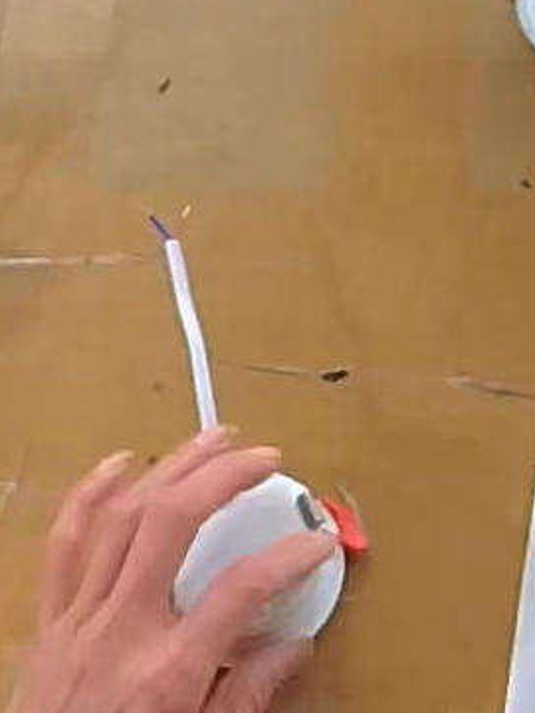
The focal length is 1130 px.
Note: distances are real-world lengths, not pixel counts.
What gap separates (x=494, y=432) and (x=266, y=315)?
4.09 inches

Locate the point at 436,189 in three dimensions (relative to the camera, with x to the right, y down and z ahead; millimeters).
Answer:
(74, -73, 487)

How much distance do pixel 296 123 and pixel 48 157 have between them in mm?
113

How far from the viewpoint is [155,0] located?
0.533 m

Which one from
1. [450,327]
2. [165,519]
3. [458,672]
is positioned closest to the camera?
[165,519]

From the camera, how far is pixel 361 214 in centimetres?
48.7

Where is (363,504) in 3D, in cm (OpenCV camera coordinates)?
(3.7, 5.6, 44.6)

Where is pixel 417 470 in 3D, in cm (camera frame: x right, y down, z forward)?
(5.9, 4.4, 44.8)

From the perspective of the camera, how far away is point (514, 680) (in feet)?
1.383

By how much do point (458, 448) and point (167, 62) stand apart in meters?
0.224

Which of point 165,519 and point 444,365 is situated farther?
point 444,365

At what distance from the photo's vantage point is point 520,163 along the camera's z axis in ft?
1.610

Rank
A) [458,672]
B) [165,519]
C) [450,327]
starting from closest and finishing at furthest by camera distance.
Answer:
1. [165,519]
2. [458,672]
3. [450,327]

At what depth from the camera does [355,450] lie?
0.452m

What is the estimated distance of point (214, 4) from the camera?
0.529m

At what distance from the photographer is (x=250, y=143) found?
504mm

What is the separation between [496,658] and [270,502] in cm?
10.0

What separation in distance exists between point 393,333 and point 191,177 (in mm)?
115

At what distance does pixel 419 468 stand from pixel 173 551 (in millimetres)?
119

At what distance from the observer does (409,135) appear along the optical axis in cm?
49.7

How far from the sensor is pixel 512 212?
48.2 centimetres

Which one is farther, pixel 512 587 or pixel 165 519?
pixel 512 587
